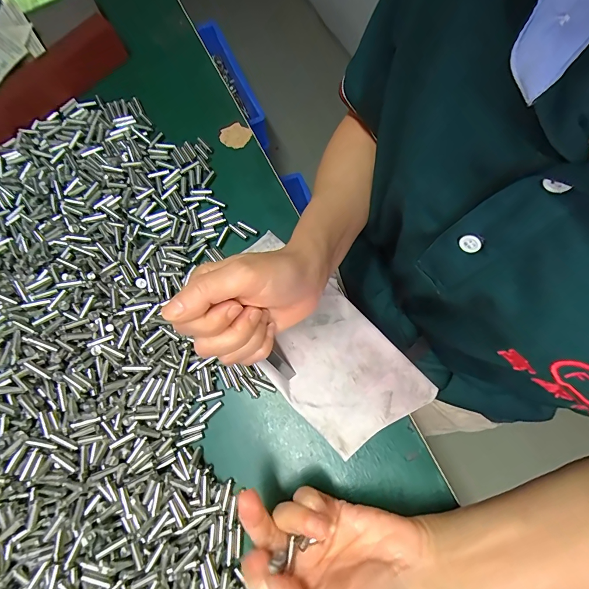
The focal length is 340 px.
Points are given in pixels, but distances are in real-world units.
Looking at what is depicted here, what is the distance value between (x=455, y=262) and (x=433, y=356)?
209 millimetres

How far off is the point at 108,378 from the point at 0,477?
87 mm

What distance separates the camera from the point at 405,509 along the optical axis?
24.7 centimetres

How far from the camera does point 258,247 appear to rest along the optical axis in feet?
1.00

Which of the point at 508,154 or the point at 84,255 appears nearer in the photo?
the point at 508,154

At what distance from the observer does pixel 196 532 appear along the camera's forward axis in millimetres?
245

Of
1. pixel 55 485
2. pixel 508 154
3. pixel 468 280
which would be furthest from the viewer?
pixel 55 485

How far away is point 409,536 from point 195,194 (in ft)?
1.02

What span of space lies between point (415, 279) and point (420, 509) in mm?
165

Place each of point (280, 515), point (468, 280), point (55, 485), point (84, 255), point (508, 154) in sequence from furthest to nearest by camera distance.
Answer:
point (84, 255), point (55, 485), point (280, 515), point (468, 280), point (508, 154)

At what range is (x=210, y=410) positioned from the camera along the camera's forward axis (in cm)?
27.0

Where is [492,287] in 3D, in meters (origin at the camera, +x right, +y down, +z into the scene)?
(0.104, -0.004, 0.181)

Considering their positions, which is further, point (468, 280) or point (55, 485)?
point (55, 485)

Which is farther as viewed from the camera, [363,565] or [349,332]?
[349,332]

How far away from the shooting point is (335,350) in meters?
0.28

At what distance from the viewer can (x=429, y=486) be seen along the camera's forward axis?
0.818ft

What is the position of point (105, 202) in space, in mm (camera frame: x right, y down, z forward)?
(-174, -85, 316)

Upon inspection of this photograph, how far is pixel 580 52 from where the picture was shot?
11.9 cm

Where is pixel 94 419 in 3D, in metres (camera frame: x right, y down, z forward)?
(-0.150, 0.094, 0.258)

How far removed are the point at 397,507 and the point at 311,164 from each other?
65.49 inches

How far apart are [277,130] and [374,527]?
1456 millimetres

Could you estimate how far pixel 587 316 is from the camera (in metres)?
0.15

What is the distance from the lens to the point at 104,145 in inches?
13.29
